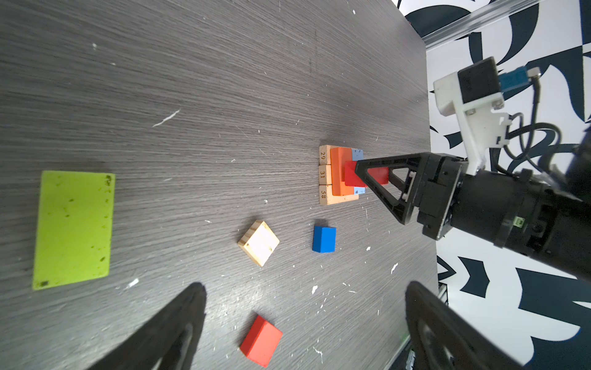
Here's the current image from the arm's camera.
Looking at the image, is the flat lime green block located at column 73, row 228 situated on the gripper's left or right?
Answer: Left.
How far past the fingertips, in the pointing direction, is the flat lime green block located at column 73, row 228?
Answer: 0.036 metres.
